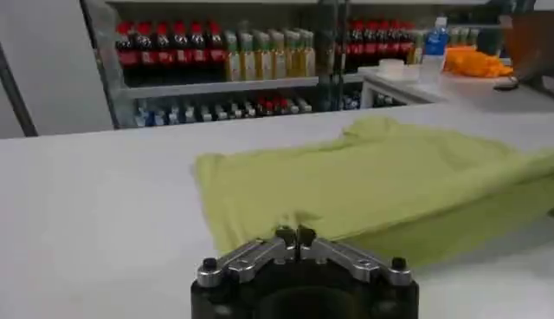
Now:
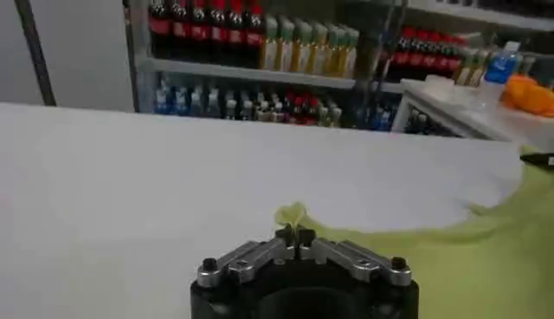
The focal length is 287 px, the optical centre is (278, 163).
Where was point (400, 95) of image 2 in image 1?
[361, 83]
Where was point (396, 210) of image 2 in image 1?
[336, 166]
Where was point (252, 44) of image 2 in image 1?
[217, 60]
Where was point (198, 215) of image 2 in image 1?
[170, 193]
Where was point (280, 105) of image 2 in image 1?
[253, 111]
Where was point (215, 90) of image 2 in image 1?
[191, 108]
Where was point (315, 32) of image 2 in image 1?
[273, 39]
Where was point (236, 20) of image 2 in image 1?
[198, 40]
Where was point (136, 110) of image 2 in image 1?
hidden
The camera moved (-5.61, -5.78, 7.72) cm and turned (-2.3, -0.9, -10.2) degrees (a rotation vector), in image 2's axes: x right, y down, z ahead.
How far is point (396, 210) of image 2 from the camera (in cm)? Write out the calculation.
In image 1: (336, 166)
Lens distortion: small
Corrected for the turn = (336, 166) rotated by (2.3, 0.9, 10.2) degrees = (340, 165)
Disparity in x = 340 − 396 = -56 px
Pixels from centre = 340 − 278 = 62 px
Depth = (focal length × move right − pixels from centre × move ahead) ÷ disparity = (287 × (-5.61) − 62 × 7.72) ÷ (-56) = (-1610.07 − 478.64) ÷ (-56) = -2088.71 ÷ (-56) = 37.3 cm
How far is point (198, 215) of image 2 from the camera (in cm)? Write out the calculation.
In image 1: (170, 193)
Lens distortion: small
Corrected for the turn = (170, 193) rotated by (2.3, 0.9, 10.2) degrees = (173, 162)
Disparity in y = 162 − 215 = -53 px
Pixels from centre = 162 − 163 = -1 px
Depth = (focal length × move down − pixels from centre × move ahead) ÷ disparity = (287 × (-5.78) − (-1) × 7.72) ÷ (-53) = (-1658.86 − (-7.72)) ÷ (-53) = -1651.14 ÷ (-53) = 31.2 cm
